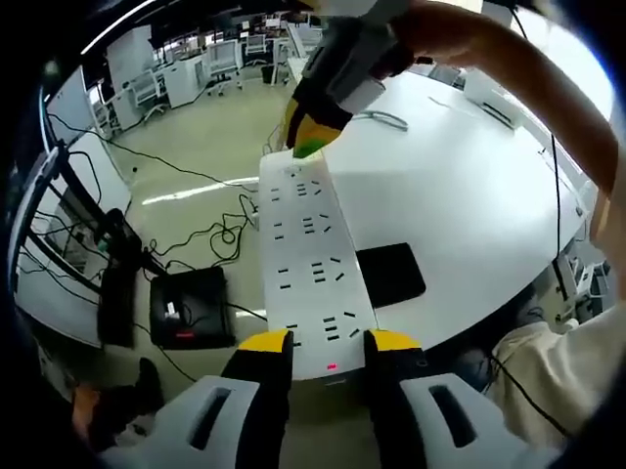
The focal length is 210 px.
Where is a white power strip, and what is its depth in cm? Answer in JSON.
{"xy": [316, 293], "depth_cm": 13.9}
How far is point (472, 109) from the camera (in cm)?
63.3
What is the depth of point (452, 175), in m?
0.259
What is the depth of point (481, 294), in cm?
15.8
